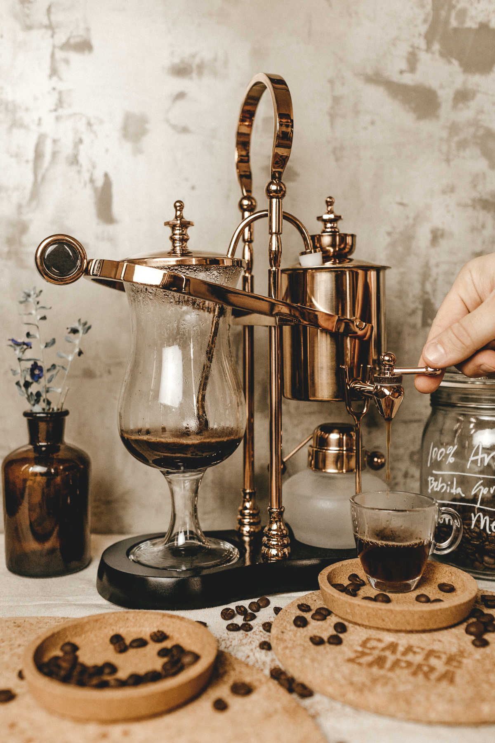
need width of the balance siphon coffee maker
I need it in centimetres. Round it. Digits only. -> 27
how wide the dried flower sprig is? I need it in centimetres. Round it. Digits only. -> 5
In the real world, how wide is the glass brewing bowl seen at 181,408? I need it in centimetres. Round it. Digits only. -> 9
What is the length of the glass brewing bowl seen at 181,408 at its widest or tallest, whichever is longer? I need it in centimetres. Round it. Digits only. -> 21
Guess the length of the copper lid with finial seen at 182,247. I need it in centimetres. Round it. Digits only. -> 8
For this image, determine the depth of the cork coaster with beans seen at 399,609. I need it in centimetres. Round it. Digits only. -> 54
If you measured the cork bowl of coffee beans seen at 119,666 with a tape, what would you get along its longest side? I need it in centimetres. Round it. Digits only. -> 11
How do the balance siphon coffee maker and the cork bowl of coffee beans seen at 119,666 compare, which is closer to the camera? -> cork bowl of coffee beans
